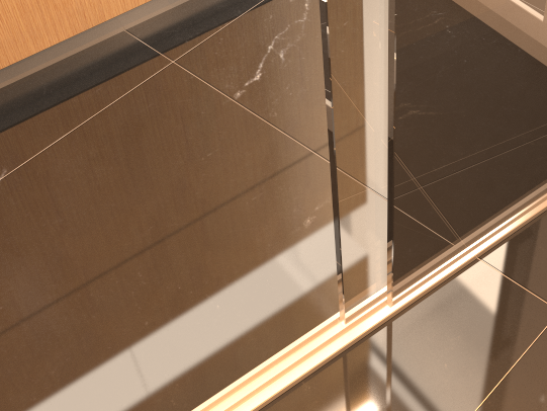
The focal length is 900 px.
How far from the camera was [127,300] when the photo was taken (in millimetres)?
2140

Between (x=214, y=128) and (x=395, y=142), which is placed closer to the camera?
(x=395, y=142)

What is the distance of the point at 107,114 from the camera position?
8.36ft

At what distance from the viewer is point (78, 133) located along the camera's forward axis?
2511mm

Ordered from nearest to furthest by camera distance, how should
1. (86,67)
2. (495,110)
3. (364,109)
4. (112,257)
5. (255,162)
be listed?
(364,109), (495,110), (112,257), (255,162), (86,67)

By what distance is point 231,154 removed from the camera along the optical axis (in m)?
2.41

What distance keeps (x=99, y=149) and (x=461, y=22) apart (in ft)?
4.10

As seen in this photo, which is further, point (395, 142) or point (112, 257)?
point (112, 257)

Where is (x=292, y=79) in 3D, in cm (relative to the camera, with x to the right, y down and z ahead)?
(6, -36, 258)

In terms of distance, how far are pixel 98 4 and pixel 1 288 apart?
884mm

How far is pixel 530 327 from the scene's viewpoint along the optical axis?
1987 mm

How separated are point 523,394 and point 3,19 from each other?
5.41 feet

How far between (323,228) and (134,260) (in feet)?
1.52

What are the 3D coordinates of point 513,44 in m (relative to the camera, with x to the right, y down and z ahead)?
(0.45, -0.30, 1.65)

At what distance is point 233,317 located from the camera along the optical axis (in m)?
2.08

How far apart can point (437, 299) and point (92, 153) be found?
102 cm

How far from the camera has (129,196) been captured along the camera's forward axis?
2.34 m

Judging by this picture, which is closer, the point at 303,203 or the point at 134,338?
the point at 134,338

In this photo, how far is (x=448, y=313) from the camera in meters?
2.03

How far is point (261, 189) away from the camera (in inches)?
91.2

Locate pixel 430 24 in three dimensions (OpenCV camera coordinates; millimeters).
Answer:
(260, -300, 1465)

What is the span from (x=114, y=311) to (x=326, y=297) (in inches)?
19.3

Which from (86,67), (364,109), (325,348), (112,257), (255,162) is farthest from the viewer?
(86,67)
